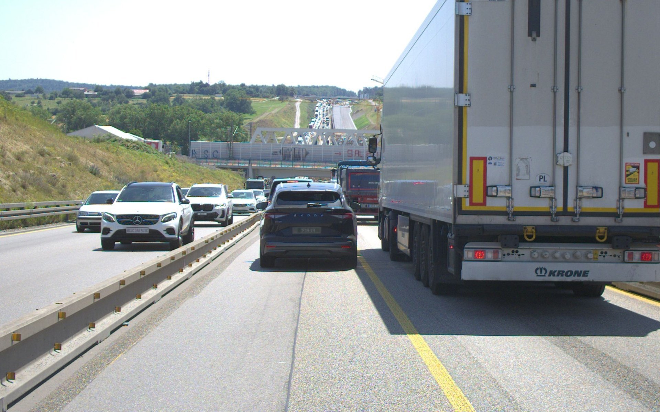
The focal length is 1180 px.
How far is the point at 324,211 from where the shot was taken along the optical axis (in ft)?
68.4

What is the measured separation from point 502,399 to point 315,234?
12301mm

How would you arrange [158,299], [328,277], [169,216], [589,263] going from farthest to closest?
[169,216] → [328,277] → [158,299] → [589,263]

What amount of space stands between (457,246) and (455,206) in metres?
1.52

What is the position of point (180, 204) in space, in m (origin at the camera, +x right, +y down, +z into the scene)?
(-3.65, 0.07, 29.21)

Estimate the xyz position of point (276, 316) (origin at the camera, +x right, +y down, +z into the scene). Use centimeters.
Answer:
(-60, 134, 1392)

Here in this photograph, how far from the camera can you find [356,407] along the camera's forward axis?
8222mm

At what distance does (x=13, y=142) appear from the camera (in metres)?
71.9

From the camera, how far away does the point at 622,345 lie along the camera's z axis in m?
11.5

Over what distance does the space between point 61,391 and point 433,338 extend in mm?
4477

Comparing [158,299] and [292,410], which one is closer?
[292,410]

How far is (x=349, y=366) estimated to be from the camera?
9.98m

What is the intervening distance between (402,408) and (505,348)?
340cm

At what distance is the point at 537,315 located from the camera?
46.5ft

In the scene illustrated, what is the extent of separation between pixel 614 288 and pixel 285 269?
743 centimetres

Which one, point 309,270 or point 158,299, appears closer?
point 158,299

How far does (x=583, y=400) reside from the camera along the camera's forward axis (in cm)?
843

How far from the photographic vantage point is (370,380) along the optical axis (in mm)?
9287

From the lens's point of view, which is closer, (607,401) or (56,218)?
(607,401)

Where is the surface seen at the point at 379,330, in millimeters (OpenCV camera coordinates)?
(546, 1356, 12497)

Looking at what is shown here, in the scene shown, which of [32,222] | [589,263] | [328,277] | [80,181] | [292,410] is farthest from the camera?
[80,181]

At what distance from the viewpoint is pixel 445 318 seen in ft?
44.7

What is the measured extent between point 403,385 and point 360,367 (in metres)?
0.96
